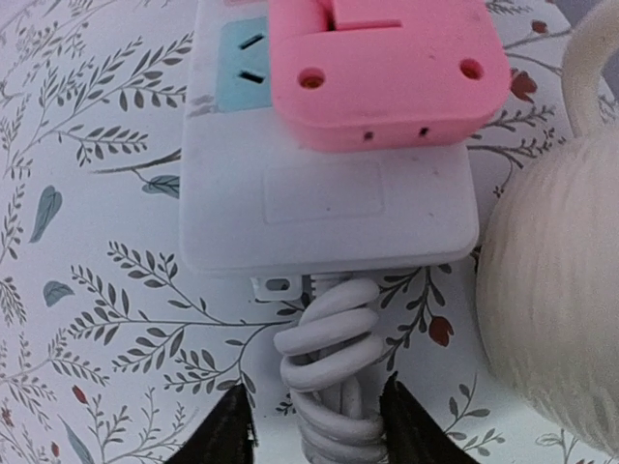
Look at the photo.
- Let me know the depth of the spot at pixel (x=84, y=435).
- 10.9 centimeters.
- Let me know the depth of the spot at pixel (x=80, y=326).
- 11.5 centimeters.
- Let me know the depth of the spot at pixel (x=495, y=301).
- 8.5 centimeters.
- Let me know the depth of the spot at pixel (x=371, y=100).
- 6.4 centimeters.
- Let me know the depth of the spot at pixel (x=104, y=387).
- 11.1 centimeters.
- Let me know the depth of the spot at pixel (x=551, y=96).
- 10.5 centimeters.
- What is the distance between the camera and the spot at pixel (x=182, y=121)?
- 12.0 centimeters.
